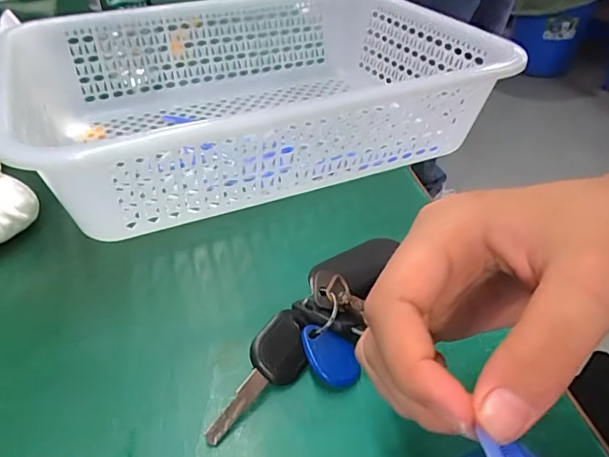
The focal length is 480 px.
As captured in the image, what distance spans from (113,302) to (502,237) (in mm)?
216

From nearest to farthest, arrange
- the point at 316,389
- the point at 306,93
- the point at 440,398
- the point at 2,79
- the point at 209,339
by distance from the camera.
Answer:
the point at 440,398
the point at 316,389
the point at 209,339
the point at 2,79
the point at 306,93

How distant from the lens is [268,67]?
0.509m

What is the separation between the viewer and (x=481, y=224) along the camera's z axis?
0.154m

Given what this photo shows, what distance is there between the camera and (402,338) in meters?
0.139

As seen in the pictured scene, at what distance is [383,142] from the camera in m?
0.345

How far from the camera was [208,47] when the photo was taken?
0.472 metres

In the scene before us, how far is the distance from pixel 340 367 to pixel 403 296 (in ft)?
0.312

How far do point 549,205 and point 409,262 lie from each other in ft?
0.162

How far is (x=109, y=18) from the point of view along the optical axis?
0.426 meters

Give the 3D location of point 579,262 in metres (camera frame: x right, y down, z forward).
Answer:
(0.079, 0.010, 0.139)

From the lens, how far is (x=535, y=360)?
129 millimetres

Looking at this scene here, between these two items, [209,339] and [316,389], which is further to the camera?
[209,339]

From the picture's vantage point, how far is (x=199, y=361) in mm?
241

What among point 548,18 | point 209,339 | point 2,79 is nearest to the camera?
point 209,339

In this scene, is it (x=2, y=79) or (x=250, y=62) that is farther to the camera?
(x=250, y=62)

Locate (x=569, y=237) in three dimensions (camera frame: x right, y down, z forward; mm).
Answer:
(81, 3, 148)

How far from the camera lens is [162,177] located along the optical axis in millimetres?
278

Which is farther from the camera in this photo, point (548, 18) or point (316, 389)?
point (548, 18)

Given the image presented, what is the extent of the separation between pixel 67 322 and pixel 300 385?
0.453 feet

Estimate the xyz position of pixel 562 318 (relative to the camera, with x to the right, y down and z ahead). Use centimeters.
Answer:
(7.0, 2.4, 13.1)

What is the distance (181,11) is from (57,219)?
9.29 inches

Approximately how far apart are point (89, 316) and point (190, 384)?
81mm
